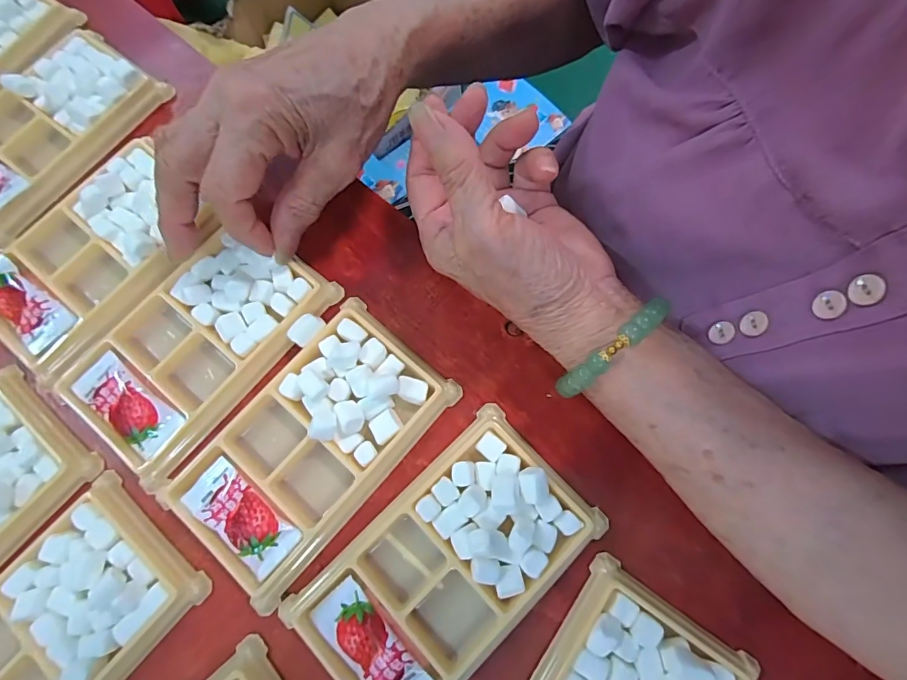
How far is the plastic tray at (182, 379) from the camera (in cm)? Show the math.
Edges: (301, 262), (117, 455)
Real size: about 14.1 cm
Size in pixels = sqrt((301 - 117)^2 + (455 - 262)^2) = 267 px
Focal length: about 460 px
Distance from the camera = focal length * real size / size in pixels = 460 * 14.1 / 267 = 24.3 cm
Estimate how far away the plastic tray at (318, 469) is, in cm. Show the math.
Edges: (400, 341), (214, 556)
Real size: about 13.7 cm
Size in pixels = sqrt((400 - 214)^2 + (556 - 341)^2) = 284 px
Distance from the camera = focal length * real size / size in pixels = 460 * 13.7 / 284 = 22.2 cm
